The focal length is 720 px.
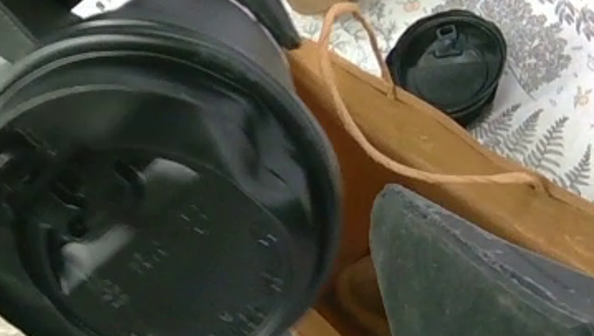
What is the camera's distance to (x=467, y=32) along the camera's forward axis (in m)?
0.62

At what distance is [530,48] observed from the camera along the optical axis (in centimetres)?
65.4

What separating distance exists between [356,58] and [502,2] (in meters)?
0.14

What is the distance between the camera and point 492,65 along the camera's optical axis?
0.61 meters

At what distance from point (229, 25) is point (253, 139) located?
4.9 cm

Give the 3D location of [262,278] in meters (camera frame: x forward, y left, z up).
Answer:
(0.154, 0.008, -0.023)

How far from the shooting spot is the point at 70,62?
5.36 inches

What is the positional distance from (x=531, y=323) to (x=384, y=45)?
0.63m

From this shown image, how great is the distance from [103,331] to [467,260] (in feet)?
0.29

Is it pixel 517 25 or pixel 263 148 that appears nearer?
pixel 263 148

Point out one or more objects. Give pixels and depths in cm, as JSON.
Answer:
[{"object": "lid", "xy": [148, 199], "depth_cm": 14.4}]

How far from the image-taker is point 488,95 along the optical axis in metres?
0.60

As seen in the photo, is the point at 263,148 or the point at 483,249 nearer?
the point at 483,249

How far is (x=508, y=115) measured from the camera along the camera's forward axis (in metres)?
0.64

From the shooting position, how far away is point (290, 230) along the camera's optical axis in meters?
0.15

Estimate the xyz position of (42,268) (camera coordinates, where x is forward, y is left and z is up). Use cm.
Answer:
(15.1, 5.6, -2.2)

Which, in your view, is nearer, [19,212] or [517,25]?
[19,212]

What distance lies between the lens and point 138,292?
0.510 feet
